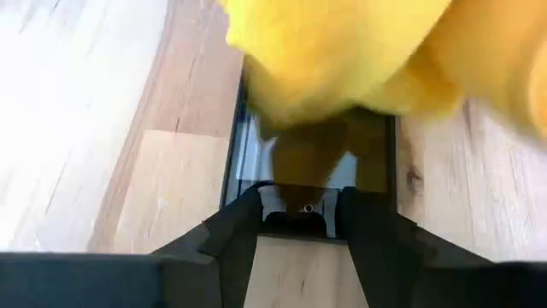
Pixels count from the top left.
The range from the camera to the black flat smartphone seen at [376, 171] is 4.9 inches.
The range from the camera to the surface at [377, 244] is 3.0 inches.
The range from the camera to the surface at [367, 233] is 3.2 inches.
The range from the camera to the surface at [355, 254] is 3.6 inches.
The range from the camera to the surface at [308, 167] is 5.0 inches.
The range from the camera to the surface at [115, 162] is 4.6 inches.
